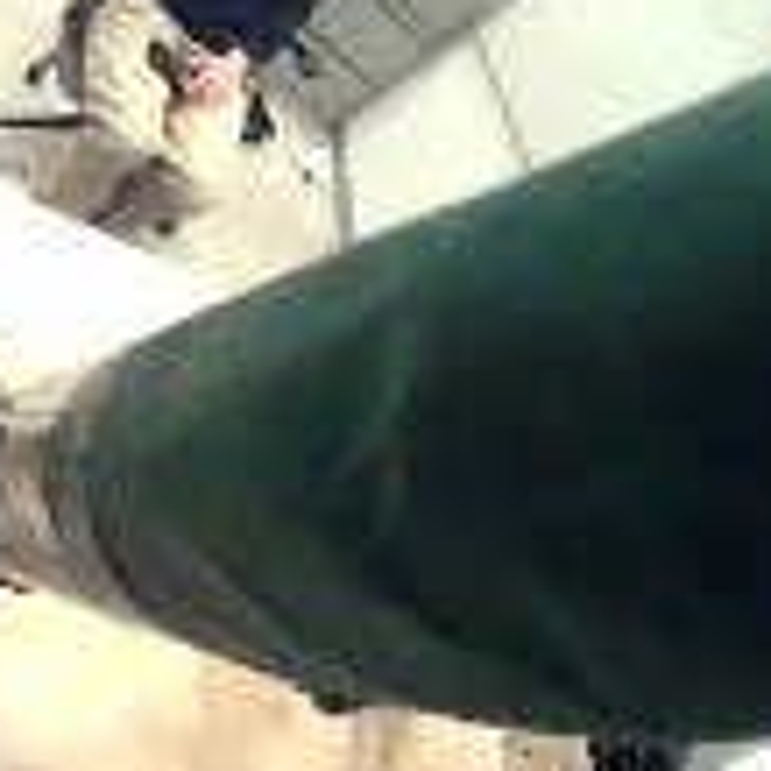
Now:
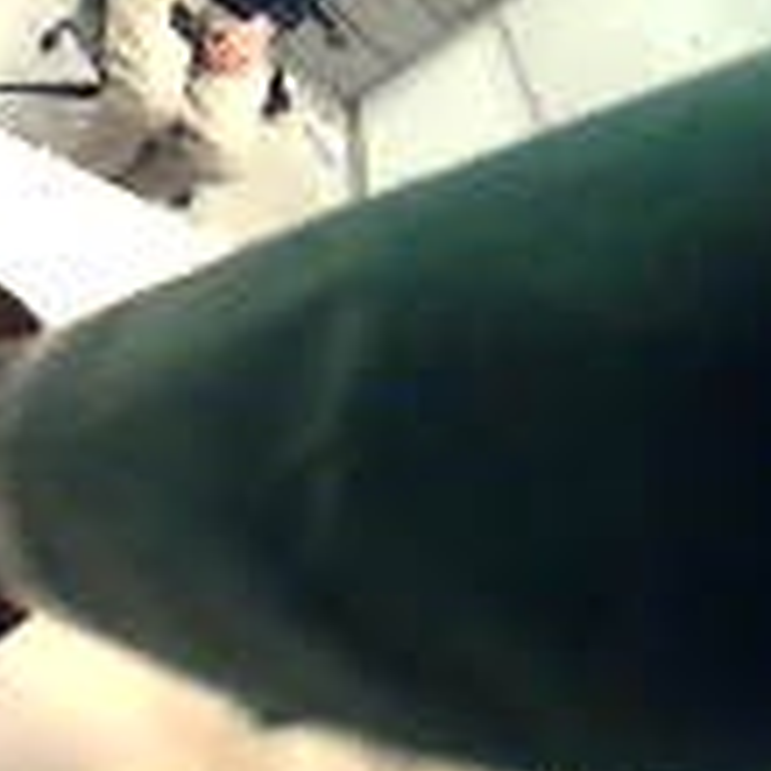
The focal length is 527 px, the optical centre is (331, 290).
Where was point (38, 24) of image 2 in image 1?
[23, 58]
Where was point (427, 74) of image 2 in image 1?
[409, 96]
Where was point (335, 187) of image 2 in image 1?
[321, 211]
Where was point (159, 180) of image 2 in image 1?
[139, 214]
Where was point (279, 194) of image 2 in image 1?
[264, 221]
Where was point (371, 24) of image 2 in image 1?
[350, 50]
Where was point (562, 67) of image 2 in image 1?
[542, 85]
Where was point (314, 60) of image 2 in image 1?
[295, 86]
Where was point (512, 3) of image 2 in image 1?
[490, 24]
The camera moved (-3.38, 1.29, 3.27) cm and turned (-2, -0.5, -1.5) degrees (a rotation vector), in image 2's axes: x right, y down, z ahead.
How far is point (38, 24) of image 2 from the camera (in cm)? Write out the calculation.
In image 1: (23, 58)
Lens distortion: too large to triangulate
Depth by eye ~ 136.1 cm
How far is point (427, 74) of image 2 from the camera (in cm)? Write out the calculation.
In image 1: (409, 96)
Lens distortion: too large to triangulate
Depth by eye ~ 221.5 cm
